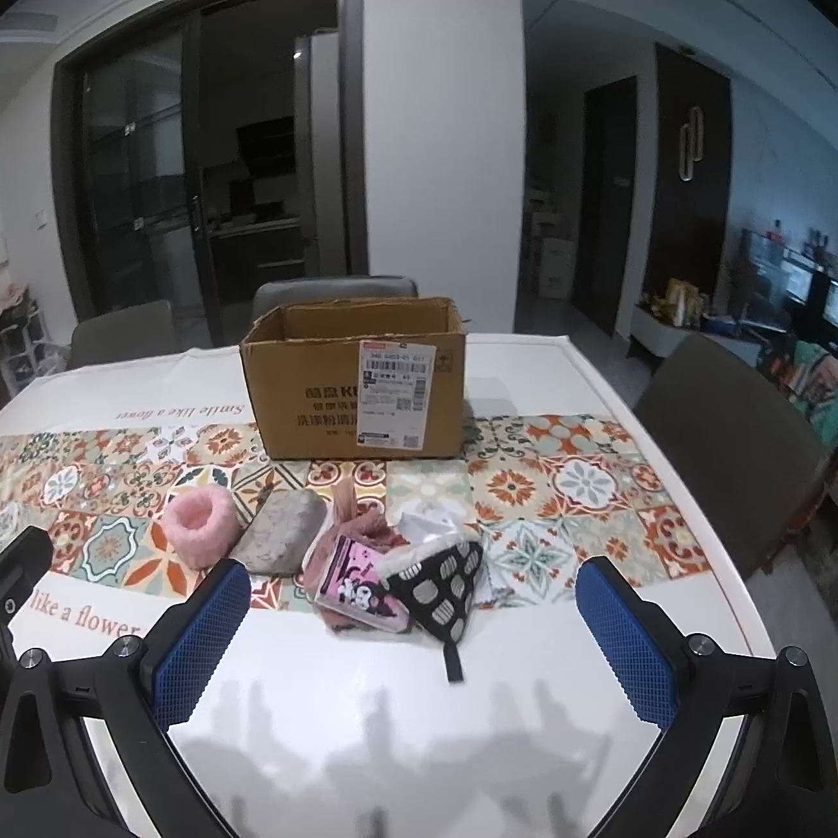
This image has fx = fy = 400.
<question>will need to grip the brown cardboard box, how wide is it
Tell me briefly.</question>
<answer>About 228 millimetres, judging by the image.</answer>
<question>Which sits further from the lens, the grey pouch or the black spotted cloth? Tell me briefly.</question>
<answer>The farther one is the grey pouch.</answer>
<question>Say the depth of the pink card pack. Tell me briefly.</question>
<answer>Depth: 271 millimetres.</answer>
